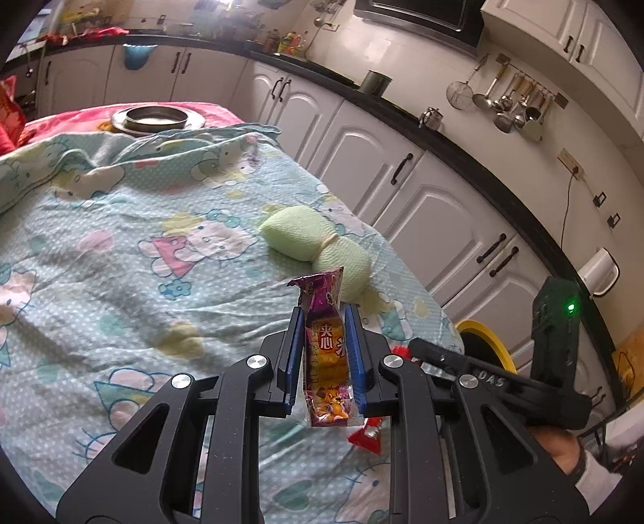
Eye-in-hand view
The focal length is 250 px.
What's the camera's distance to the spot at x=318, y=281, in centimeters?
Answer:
Around 11.6 centimeters.
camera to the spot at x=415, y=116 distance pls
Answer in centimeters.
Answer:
Around 115.9 centimeters.
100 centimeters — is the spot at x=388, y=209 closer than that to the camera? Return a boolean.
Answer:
True
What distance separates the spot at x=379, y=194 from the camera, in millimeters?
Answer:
Around 857 millimeters.
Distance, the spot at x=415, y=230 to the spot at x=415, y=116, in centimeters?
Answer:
Around 80.9 centimeters.
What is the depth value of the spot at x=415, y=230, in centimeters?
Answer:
Around 79.8 centimeters.
